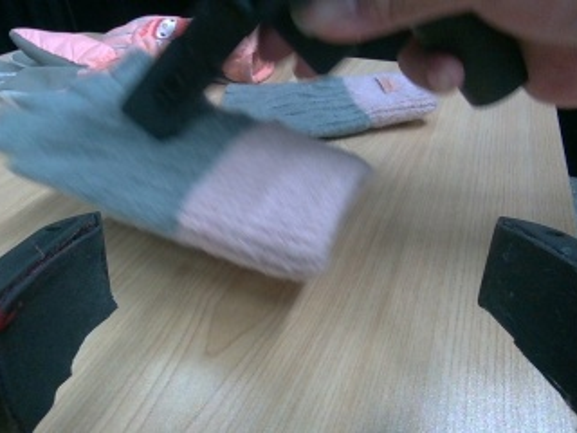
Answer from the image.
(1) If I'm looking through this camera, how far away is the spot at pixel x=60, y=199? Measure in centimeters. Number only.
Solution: 22.1
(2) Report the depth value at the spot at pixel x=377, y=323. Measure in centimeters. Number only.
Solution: 15.6
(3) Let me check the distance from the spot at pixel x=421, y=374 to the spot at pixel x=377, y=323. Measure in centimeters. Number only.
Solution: 2.4
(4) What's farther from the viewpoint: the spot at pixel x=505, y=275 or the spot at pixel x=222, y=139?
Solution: spot at pixel x=222, y=139
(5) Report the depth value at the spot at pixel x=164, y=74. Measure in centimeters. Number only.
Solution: 13.3
